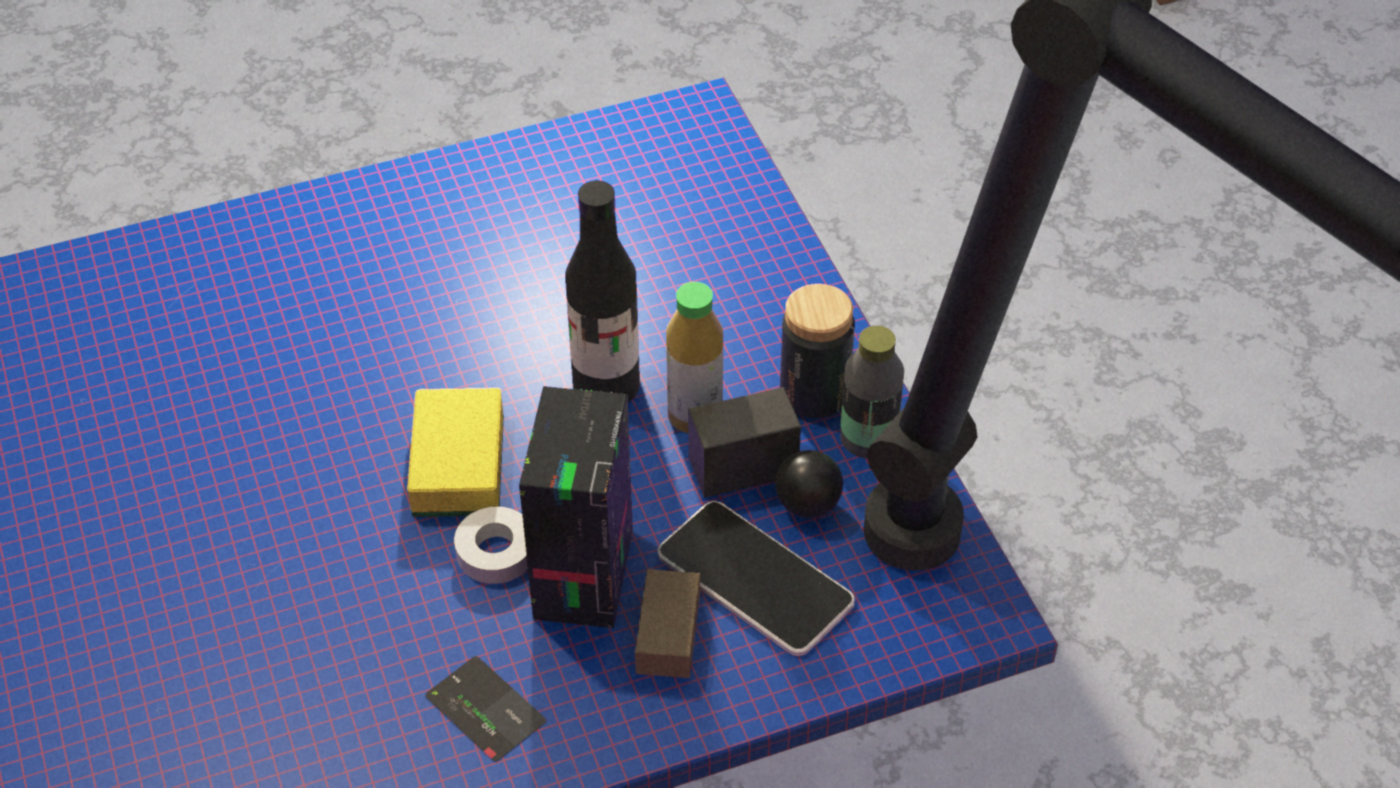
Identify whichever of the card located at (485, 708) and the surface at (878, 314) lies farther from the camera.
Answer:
The surface at (878, 314)
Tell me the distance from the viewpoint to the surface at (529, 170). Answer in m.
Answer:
Approx. 2.08 m
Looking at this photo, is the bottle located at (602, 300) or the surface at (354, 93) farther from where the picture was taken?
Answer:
The surface at (354, 93)
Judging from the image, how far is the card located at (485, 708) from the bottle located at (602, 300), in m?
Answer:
Approx. 0.35 m
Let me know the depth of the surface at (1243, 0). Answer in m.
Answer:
Approx. 3.50 m
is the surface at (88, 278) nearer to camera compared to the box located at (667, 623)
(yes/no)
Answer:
No
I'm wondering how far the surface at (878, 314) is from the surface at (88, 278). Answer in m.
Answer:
Approx. 1.33 m
